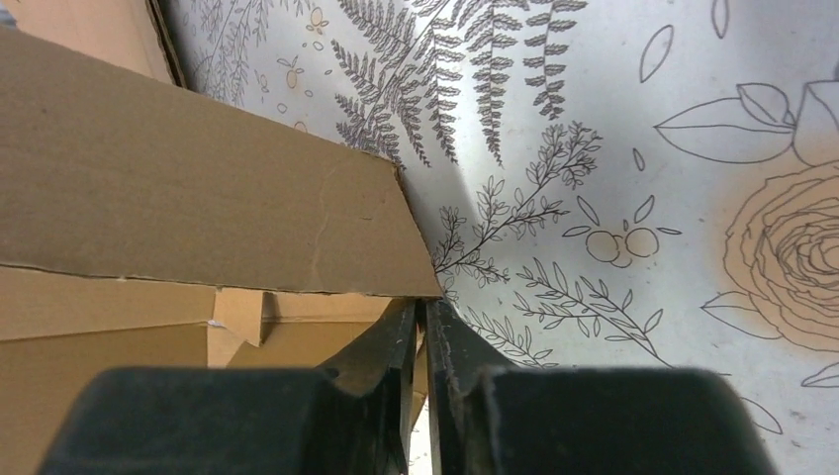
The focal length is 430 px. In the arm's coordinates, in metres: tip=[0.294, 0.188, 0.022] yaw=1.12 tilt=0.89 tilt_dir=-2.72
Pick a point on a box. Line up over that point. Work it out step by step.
Box: pixel (211, 242)
Going straight down, the gripper lands at: (454, 278)
Gap right in the image ≈ -0.008 m
Gap up in the image ≈ 0.034 m
Image right, in the arm's axes = (cos(yaw), sin(yaw)) = (cos(1.12), sin(1.12)) = (0.436, 0.900)
Image up, in the arm's axes = (-sin(yaw), cos(yaw)) = (-0.900, 0.436)
Move = gap right × image right + gap up × image up = -0.008 × (0.436, 0.900) + 0.034 × (-0.900, 0.436) = (-0.034, 0.008) m
New position = tip + move = (0.294, 0.188) + (-0.034, 0.008) = (0.260, 0.196) m
Distance to move = √((-0.034)² + 0.008²) = 0.035 m
Lined up before the move (within 0.02 m)? 0.035 ≥ 0.02, so no
